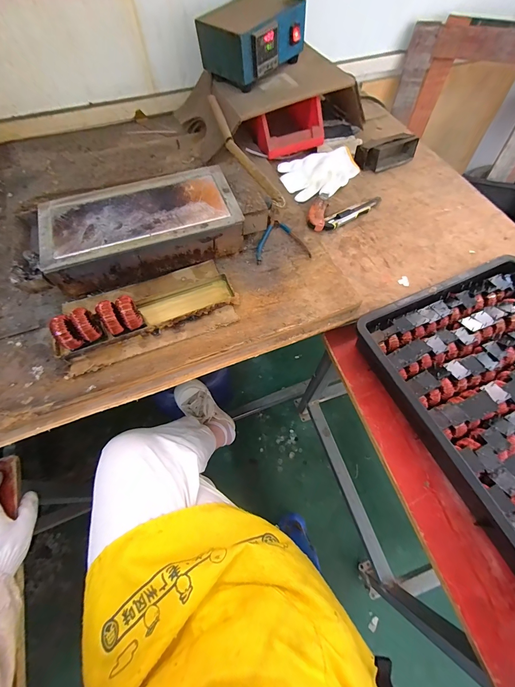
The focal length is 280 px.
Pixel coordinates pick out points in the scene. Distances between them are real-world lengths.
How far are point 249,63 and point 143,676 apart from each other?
1.011 meters

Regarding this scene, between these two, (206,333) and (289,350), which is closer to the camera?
(206,333)

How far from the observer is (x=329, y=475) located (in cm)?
109.0

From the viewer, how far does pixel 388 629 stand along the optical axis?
2.777ft

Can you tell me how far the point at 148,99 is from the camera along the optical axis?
0.759 m

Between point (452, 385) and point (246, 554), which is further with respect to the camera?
point (452, 385)

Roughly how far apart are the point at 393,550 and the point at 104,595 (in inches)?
38.54

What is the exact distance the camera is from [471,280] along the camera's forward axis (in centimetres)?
54.0

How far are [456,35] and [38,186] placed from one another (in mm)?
1249

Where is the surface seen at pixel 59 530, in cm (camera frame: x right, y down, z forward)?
(-69.5, 65.8, 99.2)

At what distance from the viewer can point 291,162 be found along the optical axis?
0.692 meters

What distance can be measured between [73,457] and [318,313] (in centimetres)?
118.1

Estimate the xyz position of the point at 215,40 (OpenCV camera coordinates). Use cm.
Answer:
(-9.0, -64.8, 60.2)

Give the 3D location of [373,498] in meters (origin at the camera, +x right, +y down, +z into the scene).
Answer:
(0.417, 0.559, 1.016)

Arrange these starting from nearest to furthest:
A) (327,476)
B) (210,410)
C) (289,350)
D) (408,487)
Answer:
(408,487) → (210,410) → (327,476) → (289,350)

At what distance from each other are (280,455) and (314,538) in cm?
29.0

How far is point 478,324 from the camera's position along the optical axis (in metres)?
0.505

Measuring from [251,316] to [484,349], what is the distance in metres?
0.409

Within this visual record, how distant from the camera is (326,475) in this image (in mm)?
1091

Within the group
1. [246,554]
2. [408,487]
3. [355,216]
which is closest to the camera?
[246,554]

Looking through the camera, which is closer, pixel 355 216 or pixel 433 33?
pixel 355 216

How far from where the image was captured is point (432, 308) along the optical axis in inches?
20.49

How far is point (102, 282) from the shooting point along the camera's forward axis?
489 millimetres
